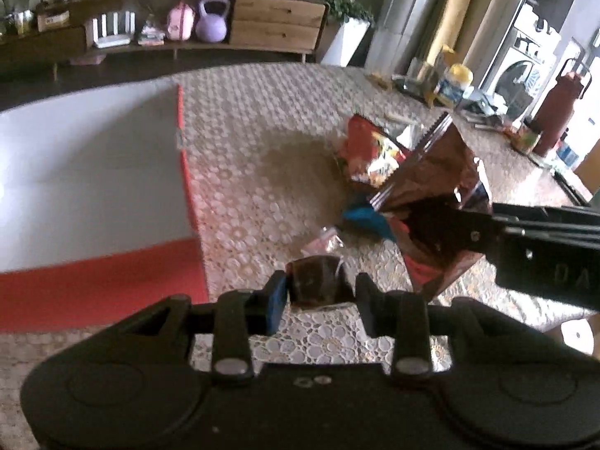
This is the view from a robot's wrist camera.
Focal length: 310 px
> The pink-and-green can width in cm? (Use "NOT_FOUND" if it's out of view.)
NOT_FOUND
> Where in the image do you see the shiny red-brown chip bag, and how far from the camera (in cm)? (Use "NOT_FOUND" if it's out of view.)
column 434, row 169, 15.5 cm
> For my lab report, what is the width of the small dark brown packet in cm? (Use "NOT_FOUND" if it's out of view.)
2.6 cm.
